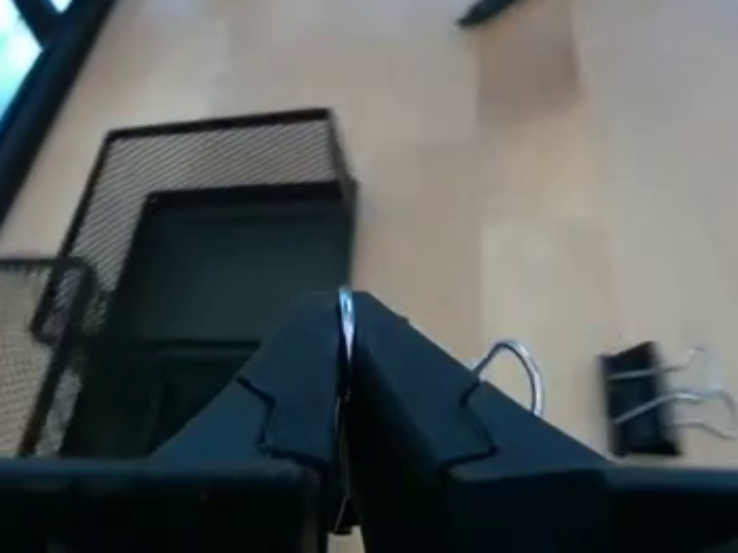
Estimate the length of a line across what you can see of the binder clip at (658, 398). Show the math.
Actual size: about 3.9 cm
Edges: (607, 404), (725, 391)
Apparent size = sqrt((725 - 607)^2 + (404 - 391)^2) = 119 px
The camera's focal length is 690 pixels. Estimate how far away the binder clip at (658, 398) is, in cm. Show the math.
Depth = focal length * actual size / apparent size = 690 * 3.9 / 119 = 22.6 cm
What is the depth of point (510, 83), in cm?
33.3
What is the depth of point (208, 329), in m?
0.285
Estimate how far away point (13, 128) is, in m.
0.388
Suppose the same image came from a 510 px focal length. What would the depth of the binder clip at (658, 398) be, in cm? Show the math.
Depth = focal length * actual size / apparent size = 510 * 3.9 / 119 = 16.7 cm
